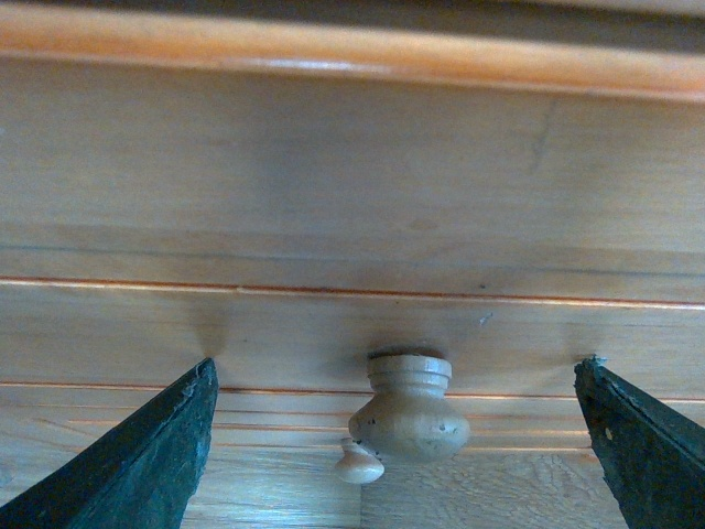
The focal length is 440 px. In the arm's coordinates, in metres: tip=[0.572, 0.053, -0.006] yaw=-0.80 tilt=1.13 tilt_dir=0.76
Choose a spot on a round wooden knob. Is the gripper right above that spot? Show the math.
Round wooden knob: pixel (408, 409)
Spot straight below the gripper: (387, 368)
Offset right in the picture ≈ 0.002 m
Offset up in the picture ≈ -0.013 m
Picture right, in the arm's axes = (cos(yaw), sin(yaw)) = (cos(-0.80), sin(-0.80)) = (0.697, -0.717)
Picture up, in the arm's axes = (-sin(yaw), cos(yaw)) = (0.717, 0.697)
Move = offset right · picture right + offset up · picture up = 0.002 · (0.697, -0.717) + (-0.013) · (0.717, 0.697) = (-0.008, -0.010) m
Goal = tip + move = (0.572, 0.053) + (-0.008, -0.010) = (0.564, 0.043) m
Length of the move = √((-0.008)² + (-0.010)²) = 0.013 m
Lined up (within 0.02 m)? 0.013 < 0.02, so yes
